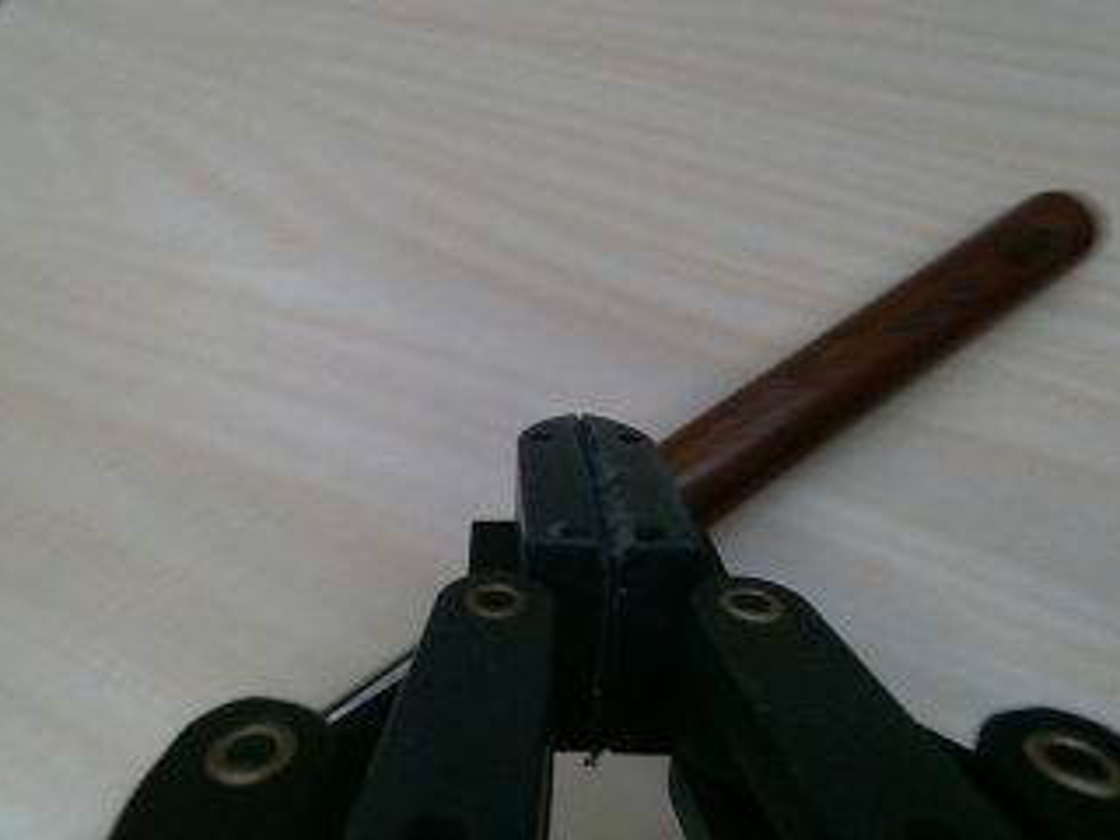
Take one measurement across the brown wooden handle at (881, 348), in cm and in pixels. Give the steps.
True size ≈ 1.6 cm
Edges: (856, 313), (904, 381)
Size in the image = sqrt((904 - 856)^2 + (381 - 313)^2) = 83 px
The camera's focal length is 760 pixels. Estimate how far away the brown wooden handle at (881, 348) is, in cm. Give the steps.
Distance from the camera = focal length * true size / size in the image = 760 * 1.6 / 83 = 14.7 cm
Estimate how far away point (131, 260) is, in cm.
17.7
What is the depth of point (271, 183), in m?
0.185
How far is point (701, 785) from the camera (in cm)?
7.0
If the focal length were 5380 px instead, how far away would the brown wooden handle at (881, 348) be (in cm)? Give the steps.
Distance from the camera = focal length * true size / size in the image = 5380 * 1.6 / 83 = 103.7 cm
